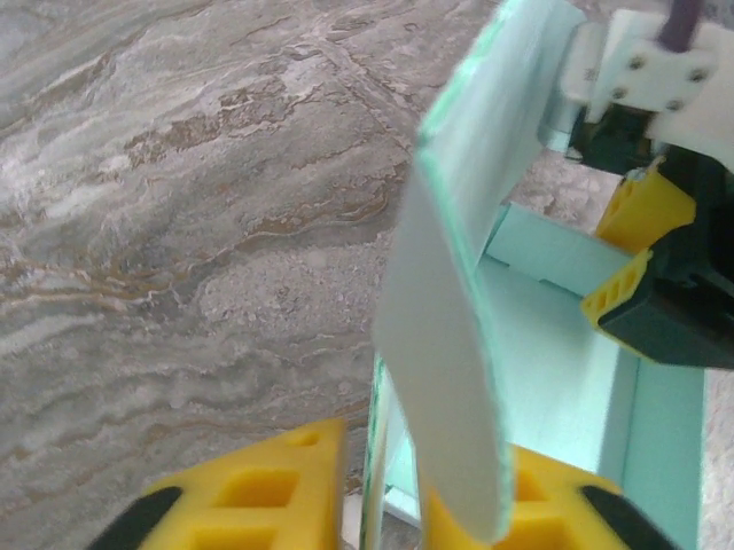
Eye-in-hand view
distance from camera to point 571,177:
31 centimetres
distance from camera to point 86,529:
17 centimetres
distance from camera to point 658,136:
14 centimetres
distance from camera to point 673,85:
13 centimetres
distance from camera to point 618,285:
19 centimetres
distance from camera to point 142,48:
33 centimetres
